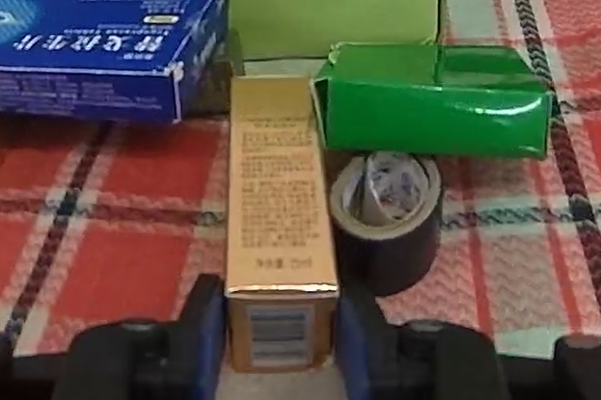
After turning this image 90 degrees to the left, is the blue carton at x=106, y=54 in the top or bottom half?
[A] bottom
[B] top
[A] bottom
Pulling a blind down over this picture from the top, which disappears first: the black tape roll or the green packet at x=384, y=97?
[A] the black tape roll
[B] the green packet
[B] the green packet
